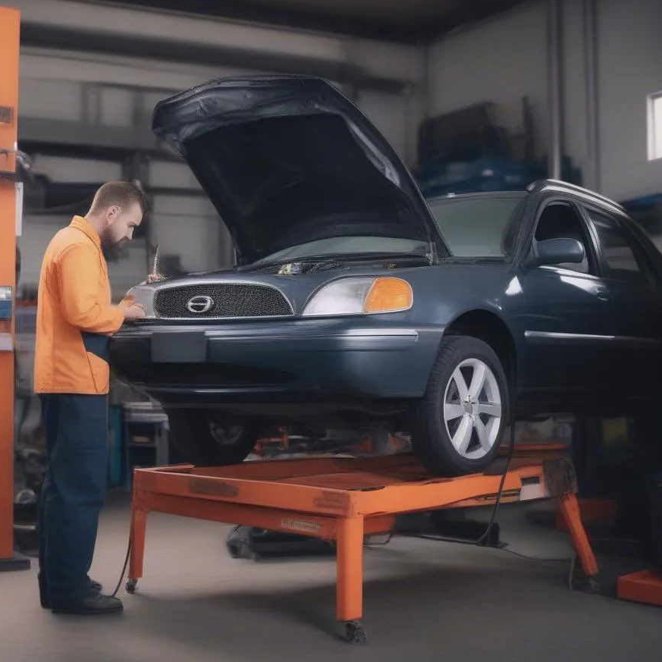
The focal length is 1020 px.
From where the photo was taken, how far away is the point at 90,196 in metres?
8.58

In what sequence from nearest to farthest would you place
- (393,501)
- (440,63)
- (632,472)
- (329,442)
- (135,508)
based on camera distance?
(393,501)
(135,508)
(632,472)
(329,442)
(440,63)

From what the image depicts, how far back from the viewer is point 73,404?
12.0ft

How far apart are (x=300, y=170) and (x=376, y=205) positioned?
1.22ft

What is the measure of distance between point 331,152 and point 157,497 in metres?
1.53

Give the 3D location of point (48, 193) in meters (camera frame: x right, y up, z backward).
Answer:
(-2.33, 1.13, -8.39)

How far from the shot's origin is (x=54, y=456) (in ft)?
12.1

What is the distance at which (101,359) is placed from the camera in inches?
147

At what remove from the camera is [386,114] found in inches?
388

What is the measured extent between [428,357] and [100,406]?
1.20 metres

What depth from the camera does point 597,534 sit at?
5606mm

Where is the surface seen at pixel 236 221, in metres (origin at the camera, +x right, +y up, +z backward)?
(-0.42, 0.49, -4.58)

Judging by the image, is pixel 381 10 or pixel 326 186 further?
pixel 381 10

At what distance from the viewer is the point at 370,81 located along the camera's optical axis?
9771 mm

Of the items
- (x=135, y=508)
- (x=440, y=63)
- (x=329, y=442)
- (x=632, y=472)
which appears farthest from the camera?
(x=440, y=63)

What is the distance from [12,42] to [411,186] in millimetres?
2341

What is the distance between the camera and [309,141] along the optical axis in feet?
13.1

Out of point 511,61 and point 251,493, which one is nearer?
point 251,493

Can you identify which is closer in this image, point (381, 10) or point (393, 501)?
point (393, 501)

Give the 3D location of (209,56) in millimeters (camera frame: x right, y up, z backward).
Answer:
(-1084, 2452, -9087)

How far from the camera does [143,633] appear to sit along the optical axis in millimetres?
3537

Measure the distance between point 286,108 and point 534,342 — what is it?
1.37 m

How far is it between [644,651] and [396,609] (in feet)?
3.21
